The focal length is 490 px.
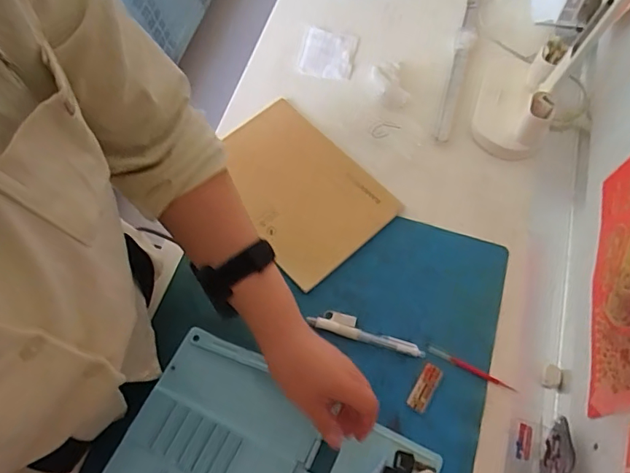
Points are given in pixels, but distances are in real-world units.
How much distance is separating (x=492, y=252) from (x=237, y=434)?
0.373 metres

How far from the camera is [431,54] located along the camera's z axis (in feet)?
2.497

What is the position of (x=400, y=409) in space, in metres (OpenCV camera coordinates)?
(0.094, 0.189, 0.538)

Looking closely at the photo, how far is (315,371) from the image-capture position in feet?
1.428

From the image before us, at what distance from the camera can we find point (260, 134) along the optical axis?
0.678 meters

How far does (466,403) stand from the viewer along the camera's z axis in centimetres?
53.6

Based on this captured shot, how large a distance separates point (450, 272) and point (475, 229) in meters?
0.069

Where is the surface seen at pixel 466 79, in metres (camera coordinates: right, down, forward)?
(0.224, -0.232, 0.725)

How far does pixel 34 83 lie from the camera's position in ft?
0.809

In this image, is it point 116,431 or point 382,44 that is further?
point 382,44

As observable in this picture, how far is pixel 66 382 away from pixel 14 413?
0.040m

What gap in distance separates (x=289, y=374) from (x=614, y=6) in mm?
518

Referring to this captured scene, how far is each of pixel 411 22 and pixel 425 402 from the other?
576mm

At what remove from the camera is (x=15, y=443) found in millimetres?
293

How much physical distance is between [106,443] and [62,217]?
0.331 meters

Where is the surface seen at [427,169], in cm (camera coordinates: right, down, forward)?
(15.3, -9.0, 66.5)

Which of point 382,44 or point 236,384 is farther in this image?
point 382,44

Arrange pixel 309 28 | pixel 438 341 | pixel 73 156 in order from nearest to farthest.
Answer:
pixel 73 156, pixel 438 341, pixel 309 28

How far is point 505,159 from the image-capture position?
66.5cm

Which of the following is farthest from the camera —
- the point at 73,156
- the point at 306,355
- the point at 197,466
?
the point at 197,466

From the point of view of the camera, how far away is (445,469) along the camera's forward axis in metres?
0.510

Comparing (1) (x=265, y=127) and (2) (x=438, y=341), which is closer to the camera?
(2) (x=438, y=341)

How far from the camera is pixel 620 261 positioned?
48.4 cm
